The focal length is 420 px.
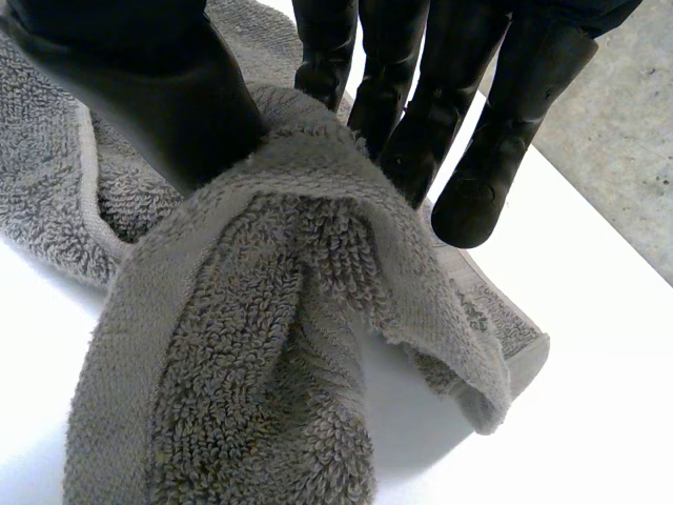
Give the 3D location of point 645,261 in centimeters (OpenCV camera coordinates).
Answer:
(39.2, 1.6, 51.5)

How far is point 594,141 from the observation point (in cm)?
55.1

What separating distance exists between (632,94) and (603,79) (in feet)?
0.135

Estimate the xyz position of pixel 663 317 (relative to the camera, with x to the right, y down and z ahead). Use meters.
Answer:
(0.350, 0.072, 0.435)

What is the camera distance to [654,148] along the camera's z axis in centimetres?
50.6

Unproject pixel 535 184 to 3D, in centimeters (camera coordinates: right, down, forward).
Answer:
(24.7, -7.8, 50.2)

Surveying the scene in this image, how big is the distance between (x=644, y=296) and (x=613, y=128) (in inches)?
8.87

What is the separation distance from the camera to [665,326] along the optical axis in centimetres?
42.1

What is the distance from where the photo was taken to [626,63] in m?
0.513

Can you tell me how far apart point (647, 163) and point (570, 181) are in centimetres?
9.0

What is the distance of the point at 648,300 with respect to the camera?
1.465 feet

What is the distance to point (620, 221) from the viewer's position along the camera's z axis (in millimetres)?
543

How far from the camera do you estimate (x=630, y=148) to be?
52.3 cm

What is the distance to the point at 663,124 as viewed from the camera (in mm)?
496

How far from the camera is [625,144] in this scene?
1.730 ft
